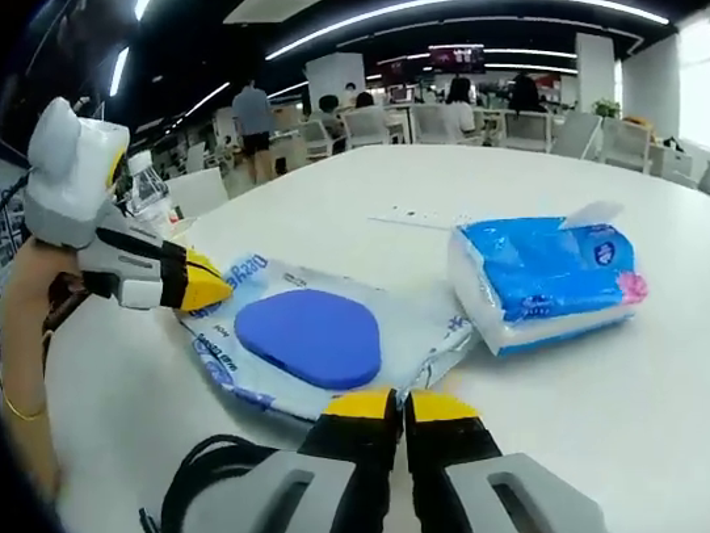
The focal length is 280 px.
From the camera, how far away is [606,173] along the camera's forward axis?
0.452 metres

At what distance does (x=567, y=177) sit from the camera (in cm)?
43.9

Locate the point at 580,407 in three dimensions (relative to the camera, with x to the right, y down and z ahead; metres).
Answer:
(0.127, 0.084, 0.106)

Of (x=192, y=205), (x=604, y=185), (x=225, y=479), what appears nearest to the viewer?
(x=225, y=479)

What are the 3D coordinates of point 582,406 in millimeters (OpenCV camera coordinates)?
(128, 83, 106)

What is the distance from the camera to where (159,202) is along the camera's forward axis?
263 millimetres

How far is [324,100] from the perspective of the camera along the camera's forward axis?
305.7cm

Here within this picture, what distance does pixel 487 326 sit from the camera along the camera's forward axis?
14.6 cm

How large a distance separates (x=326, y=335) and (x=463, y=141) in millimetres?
2437

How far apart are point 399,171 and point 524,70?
222.54 inches

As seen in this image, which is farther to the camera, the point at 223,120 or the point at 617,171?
the point at 223,120

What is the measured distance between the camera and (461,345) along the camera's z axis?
158 millimetres

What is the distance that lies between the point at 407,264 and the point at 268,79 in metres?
6.050

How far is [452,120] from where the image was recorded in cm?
203.3

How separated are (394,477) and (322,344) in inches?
3.46

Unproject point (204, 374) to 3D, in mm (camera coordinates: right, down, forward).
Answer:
(-124, 85, 189)

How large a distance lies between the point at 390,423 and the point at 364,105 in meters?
3.441

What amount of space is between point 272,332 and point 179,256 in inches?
3.94

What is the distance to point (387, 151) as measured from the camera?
830mm

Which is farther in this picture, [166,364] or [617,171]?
[617,171]

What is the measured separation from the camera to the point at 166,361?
0.678 feet

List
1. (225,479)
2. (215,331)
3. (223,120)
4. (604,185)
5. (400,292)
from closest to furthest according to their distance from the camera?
1. (225,479)
2. (215,331)
3. (400,292)
4. (604,185)
5. (223,120)

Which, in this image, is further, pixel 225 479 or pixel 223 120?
pixel 223 120
